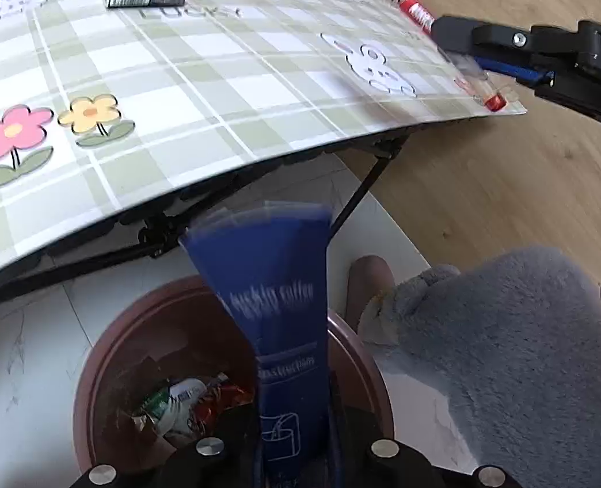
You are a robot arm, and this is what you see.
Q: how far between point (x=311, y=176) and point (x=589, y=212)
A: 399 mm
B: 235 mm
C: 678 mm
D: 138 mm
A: C
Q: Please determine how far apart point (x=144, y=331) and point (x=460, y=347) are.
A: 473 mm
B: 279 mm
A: B
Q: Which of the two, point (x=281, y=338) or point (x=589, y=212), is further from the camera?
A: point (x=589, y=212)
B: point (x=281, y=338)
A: A
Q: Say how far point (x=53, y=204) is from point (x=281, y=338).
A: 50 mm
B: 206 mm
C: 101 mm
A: C
